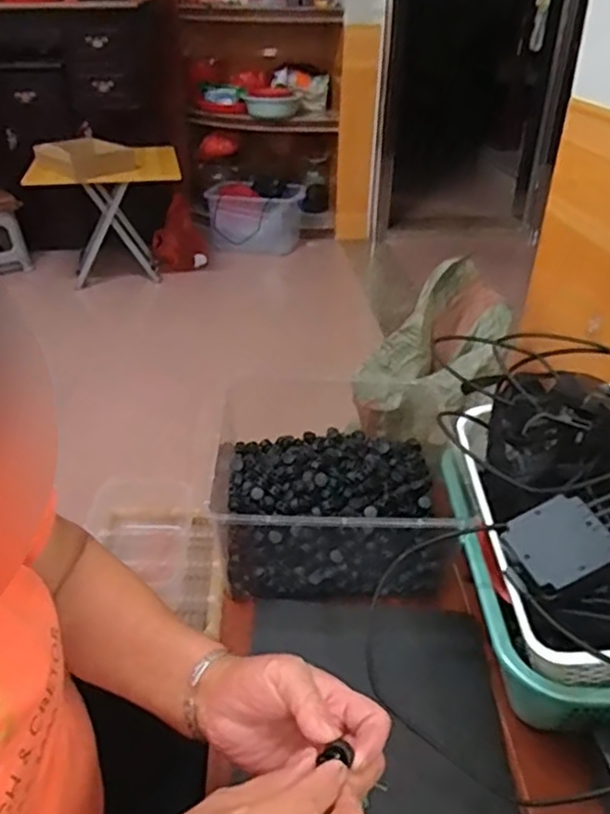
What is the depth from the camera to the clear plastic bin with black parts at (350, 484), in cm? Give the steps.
Edge pixels: (220, 524), (459, 524)
Physical size parallel to the image plane ≈ 29.8 cm
Size in the image = 459 − 220 = 239 px
Focal length ≈ 690 px
Depth = focal length × physical size / size in the image = 690 × 29.8 / 239 = 86.0 cm
